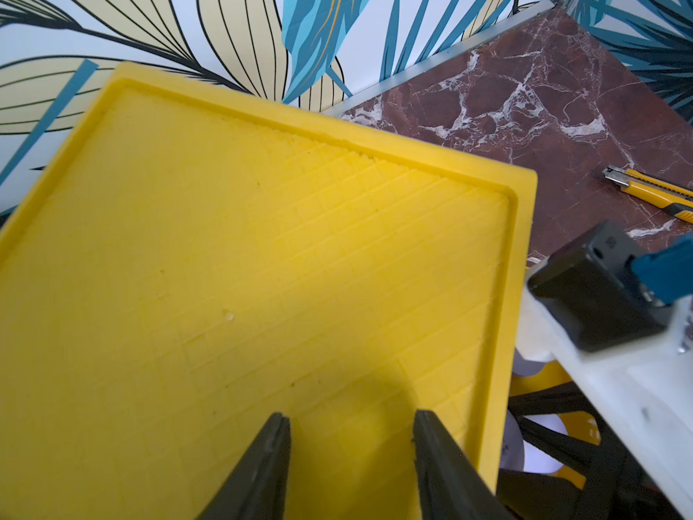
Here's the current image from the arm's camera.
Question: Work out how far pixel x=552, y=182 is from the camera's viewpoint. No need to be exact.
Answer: Depth: 37 cm.

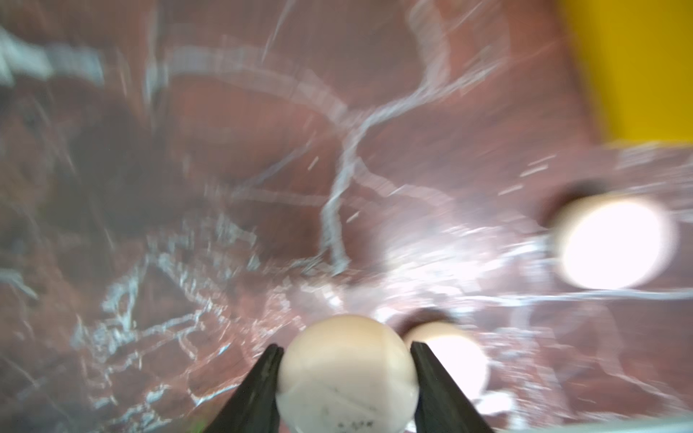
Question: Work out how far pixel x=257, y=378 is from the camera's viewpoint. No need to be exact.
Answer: Depth: 7 cm.

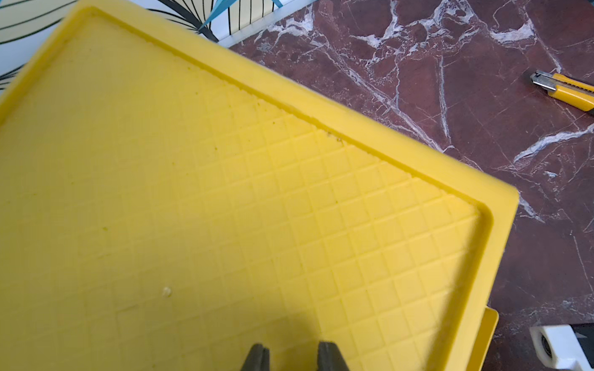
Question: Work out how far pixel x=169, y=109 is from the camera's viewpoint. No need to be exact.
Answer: Depth: 12 cm.

